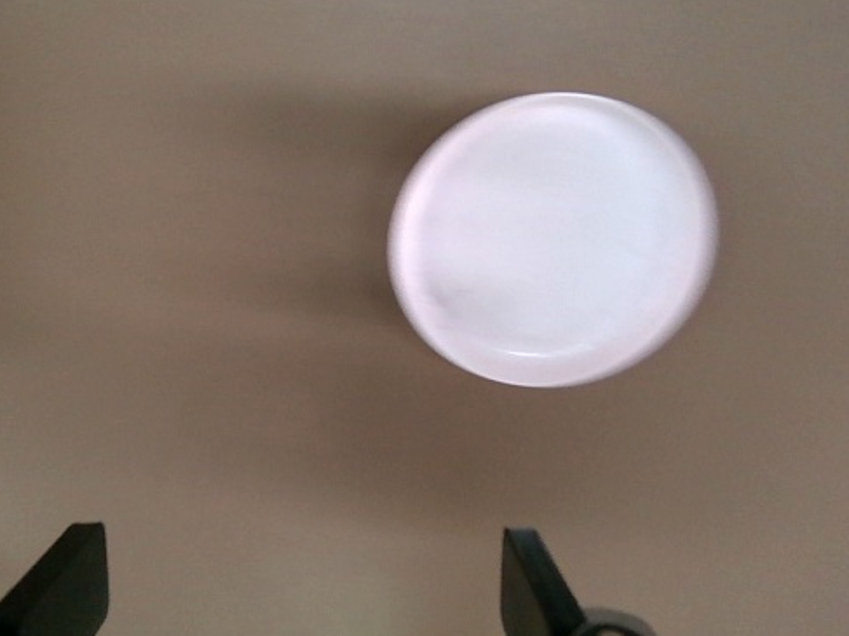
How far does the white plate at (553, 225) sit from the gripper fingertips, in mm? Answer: 303mm.
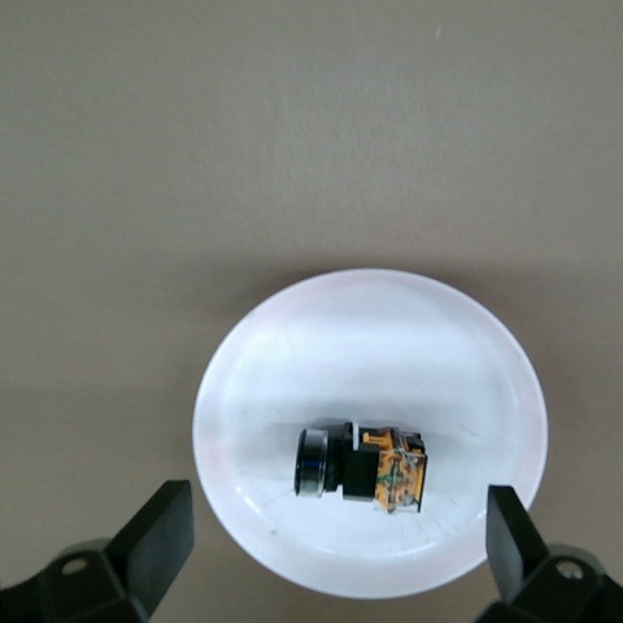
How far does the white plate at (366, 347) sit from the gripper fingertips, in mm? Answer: 114mm.
